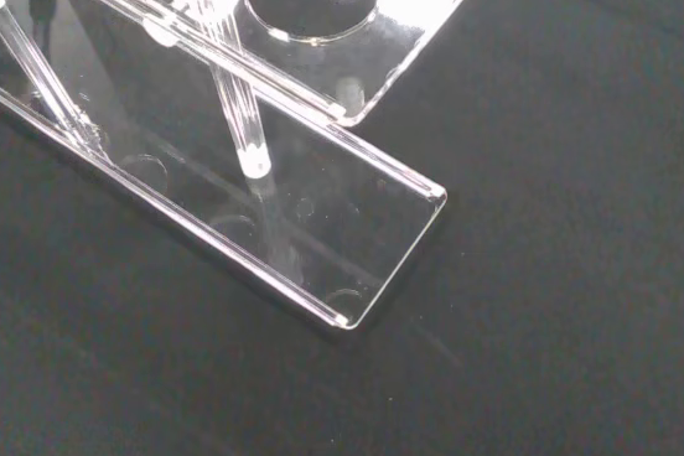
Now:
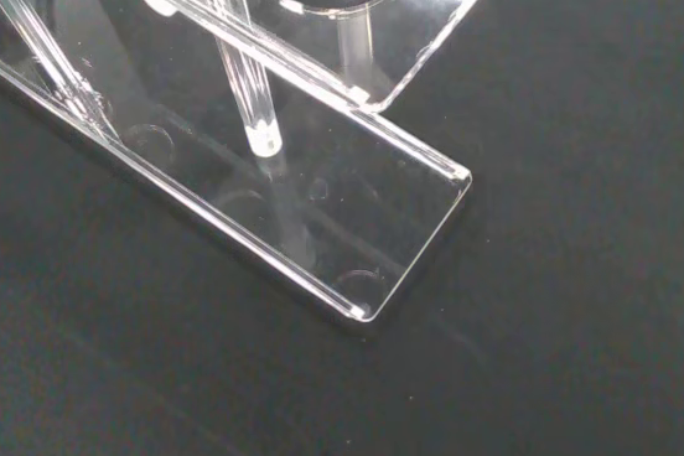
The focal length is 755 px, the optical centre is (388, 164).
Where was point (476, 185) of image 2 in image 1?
[451, 202]
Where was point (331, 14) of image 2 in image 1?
[313, 41]
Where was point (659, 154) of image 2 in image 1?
[620, 172]
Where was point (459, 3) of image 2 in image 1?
[423, 31]
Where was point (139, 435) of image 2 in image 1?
[137, 438]
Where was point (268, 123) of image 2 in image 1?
[258, 146]
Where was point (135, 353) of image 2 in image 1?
[133, 362]
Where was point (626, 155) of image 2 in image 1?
[589, 173]
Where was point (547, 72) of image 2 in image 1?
[515, 98]
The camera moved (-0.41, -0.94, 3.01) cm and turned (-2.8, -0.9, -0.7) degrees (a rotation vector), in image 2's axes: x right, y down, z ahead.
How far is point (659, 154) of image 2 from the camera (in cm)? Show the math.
Same point in image 1: (620, 172)
Lens distortion: small
Corrected for the turn = (620, 172) rotated by (2.8, 0.9, 0.7) degrees = (633, 138)
Parallax in x = 633 − 659 = -26 px
Pixels from centre = 633 − 388 = 245 px
Depth = (focal length × move right − pixels from centre × move ahead) / parallax = (755 × (-0.41) − 245 × 3.01) / (-26) = (-309.55 − 737.45) / (-26) = -1047 / (-26) = 40.3 cm
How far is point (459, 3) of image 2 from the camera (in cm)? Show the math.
Same point in image 1: (423, 31)
Lens distortion: small
Corrected for the turn = (423, 31) rotated by (2.8, 0.9, 0.7) degrees = (437, -7)
Parallax in x = 437 − 459 = -22 px
Pixels from centre = 437 − 388 = 49 px
Depth = (focal length × move right − pixels from centre × move ahead) / parallax = (755 × (-0.41) − 49 × 3.01) / (-22) = (-309.55 − 147.49) / (-22) = -457.04 / (-22) = 20.8 cm
